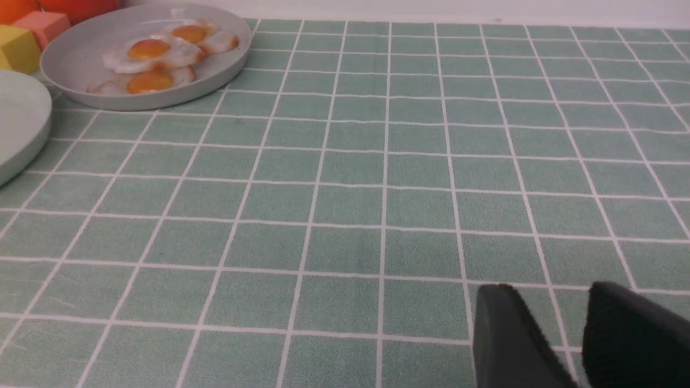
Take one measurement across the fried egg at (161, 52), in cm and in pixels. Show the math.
True size ≈ 9.2 cm
Opposite edges: (102, 56), (201, 50)
Size in the image = √((201 - 102)² + (56 - 50)²) = 99 px
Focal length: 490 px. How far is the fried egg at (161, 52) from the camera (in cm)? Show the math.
Depth = focal length × true size / size in the image = 490 × 9.2 / 99 = 45.5 cm
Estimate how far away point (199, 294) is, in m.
0.28
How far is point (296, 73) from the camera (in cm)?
45.8
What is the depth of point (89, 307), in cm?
27.3
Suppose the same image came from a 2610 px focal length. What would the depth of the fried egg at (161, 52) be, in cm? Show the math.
Depth = focal length × true size / size in the image = 2610 × 9.2 / 99 = 242.5 cm
